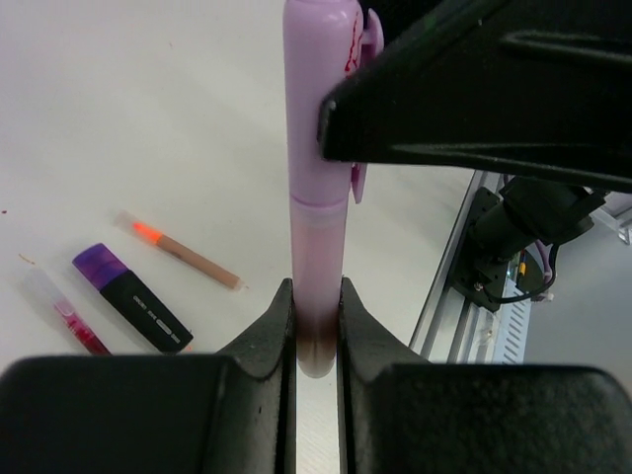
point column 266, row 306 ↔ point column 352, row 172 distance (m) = 0.270
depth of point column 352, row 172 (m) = 0.089
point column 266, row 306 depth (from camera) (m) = 0.343
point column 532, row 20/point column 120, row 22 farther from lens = point column 120, row 22
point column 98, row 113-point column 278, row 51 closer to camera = point column 98, row 113
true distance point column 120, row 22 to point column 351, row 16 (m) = 0.509
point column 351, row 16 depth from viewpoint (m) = 0.064
